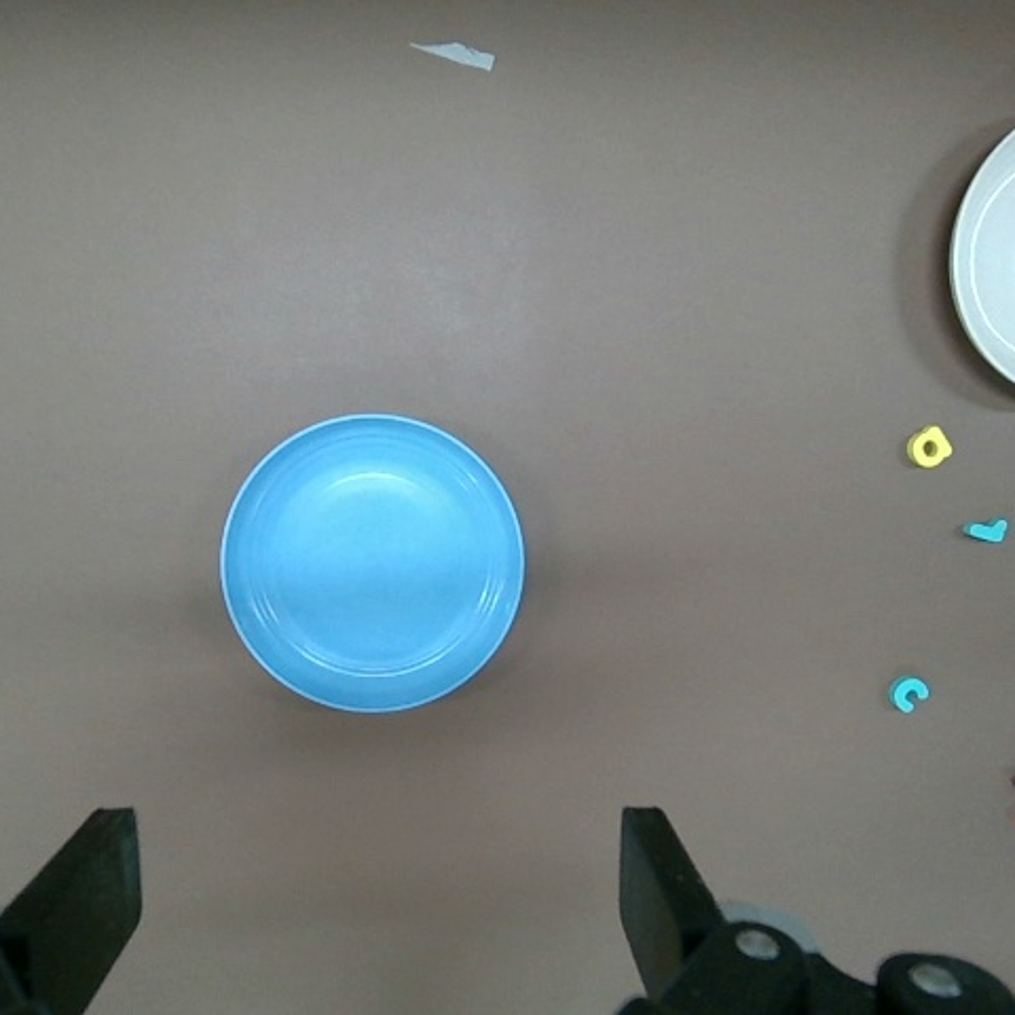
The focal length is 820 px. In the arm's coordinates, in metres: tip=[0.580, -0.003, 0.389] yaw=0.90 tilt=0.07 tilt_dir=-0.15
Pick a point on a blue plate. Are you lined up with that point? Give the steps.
Blue plate: at (373, 559)
Spot straight below the gripper: (399, 525)
Error right in the picture ≈ -0.018 m
Error up in the picture ≈ -0.022 m
Picture right, in the arm's axes = (cos(yaw), sin(yaw)) = (cos(0.90), sin(0.90)) = (0.622, 0.783)
Picture up, in the arm's axes = (-sin(yaw), cos(yaw)) = (-0.783, 0.622)
Move = error right × picture right + error up × picture up = -0.018 × (0.622, 0.783) + (-0.022) × (-0.783, 0.622) = (0.006, -0.028) m
New position = tip + move = (0.580, -0.003) + (0.006, -0.028) = (0.586, -0.031) m
Length of the move = √(0.006² + (-0.028)²) = 0.029 m
Lined up (within 0.02 m)? 0.029 ≥ 0.02, so no
